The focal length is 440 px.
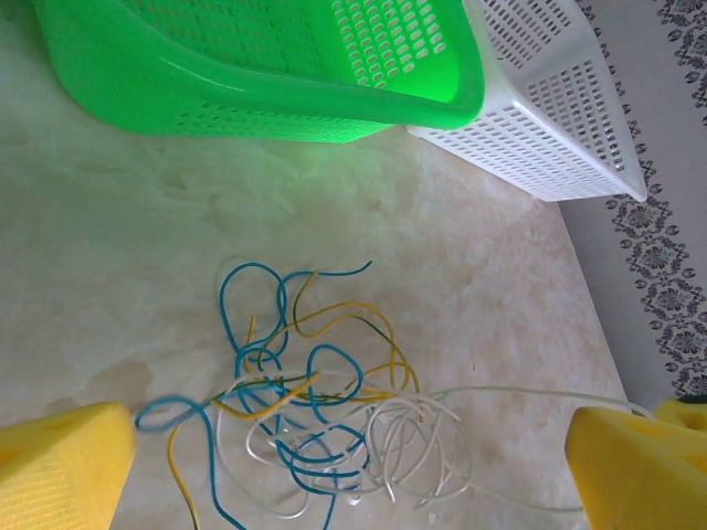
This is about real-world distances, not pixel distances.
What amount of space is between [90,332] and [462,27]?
0.935 ft

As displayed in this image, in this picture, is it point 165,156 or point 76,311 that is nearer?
point 76,311

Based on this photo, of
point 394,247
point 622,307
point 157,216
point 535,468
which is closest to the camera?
point 157,216

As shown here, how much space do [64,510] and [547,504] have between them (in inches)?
15.88

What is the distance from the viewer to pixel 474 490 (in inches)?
12.26

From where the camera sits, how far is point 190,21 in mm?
253

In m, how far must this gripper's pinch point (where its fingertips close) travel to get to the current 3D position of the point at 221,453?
0.13

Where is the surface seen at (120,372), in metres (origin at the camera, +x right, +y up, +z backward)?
(-0.095, -0.044, -0.182)

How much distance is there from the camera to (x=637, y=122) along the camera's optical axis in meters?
0.59

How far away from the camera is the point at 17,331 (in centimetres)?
16.3

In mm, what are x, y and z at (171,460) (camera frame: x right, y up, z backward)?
(-75, -83, -185)

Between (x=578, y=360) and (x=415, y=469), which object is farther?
(x=578, y=360)

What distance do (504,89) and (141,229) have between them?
0.791 ft

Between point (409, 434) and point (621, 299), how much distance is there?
0.50m

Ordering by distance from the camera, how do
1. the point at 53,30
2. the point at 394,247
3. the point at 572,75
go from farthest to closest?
the point at 572,75, the point at 394,247, the point at 53,30

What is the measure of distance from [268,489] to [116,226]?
14.5 cm

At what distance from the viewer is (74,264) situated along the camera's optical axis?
18.2 cm

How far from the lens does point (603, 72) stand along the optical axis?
0.55 meters

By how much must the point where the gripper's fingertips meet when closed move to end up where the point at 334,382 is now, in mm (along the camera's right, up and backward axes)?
(-8, -33, -162)

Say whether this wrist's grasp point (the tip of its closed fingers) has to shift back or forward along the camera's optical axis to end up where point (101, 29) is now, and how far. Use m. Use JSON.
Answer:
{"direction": "forward", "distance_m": 0.025}

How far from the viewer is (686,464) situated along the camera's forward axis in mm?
67

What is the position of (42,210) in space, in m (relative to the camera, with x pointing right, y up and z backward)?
(-0.127, 0.024, -0.180)

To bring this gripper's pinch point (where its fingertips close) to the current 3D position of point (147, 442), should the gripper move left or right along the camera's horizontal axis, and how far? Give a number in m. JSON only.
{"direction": "left", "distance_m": 0.085}

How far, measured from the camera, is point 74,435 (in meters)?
0.08

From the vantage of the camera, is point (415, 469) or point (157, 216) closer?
point (157, 216)

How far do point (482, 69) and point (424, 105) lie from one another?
0.300ft

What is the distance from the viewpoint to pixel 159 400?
0.19 metres
